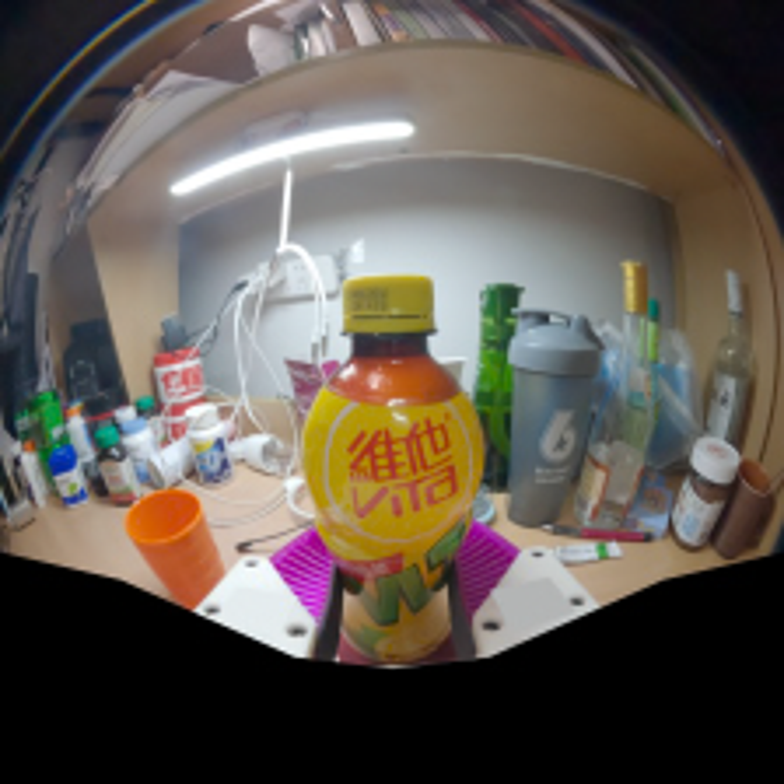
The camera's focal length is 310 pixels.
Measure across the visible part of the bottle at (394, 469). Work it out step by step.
True span ~ 4.7 cm
Endpoints: (306, 469), (481, 469)
Apparent span = 481 - 306 = 175 px
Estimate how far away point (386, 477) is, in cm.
7.0
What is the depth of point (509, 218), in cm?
45.9
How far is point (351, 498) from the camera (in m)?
0.073
